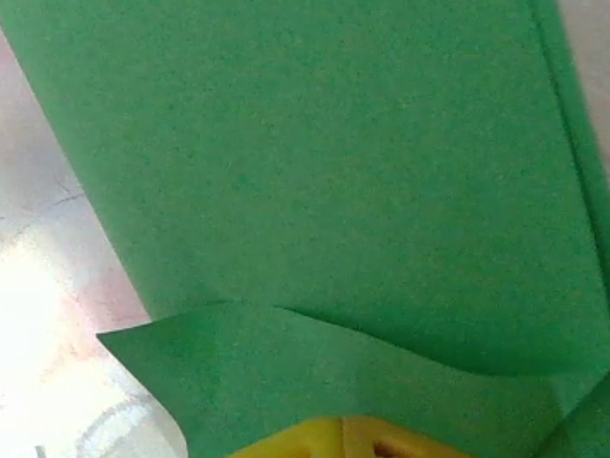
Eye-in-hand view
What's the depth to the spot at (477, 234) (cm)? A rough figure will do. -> 6
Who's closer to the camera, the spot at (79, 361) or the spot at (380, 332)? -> spot at (380, 332)
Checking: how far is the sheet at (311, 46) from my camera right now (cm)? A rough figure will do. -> 7
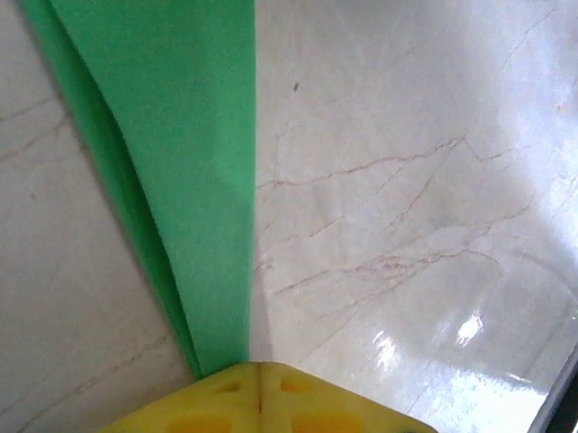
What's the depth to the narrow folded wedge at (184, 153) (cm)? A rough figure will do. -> 8
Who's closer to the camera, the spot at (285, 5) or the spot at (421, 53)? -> spot at (285, 5)
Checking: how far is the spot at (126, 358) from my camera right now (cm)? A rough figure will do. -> 8
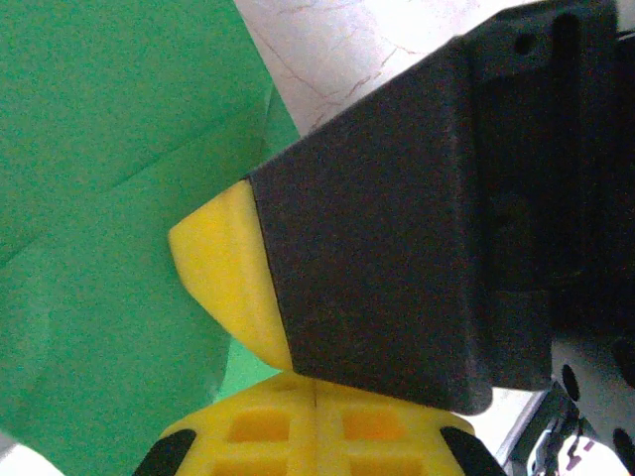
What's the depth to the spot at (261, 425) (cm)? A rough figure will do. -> 7
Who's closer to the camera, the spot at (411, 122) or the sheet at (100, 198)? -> spot at (411, 122)
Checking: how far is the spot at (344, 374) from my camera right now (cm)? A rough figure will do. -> 6
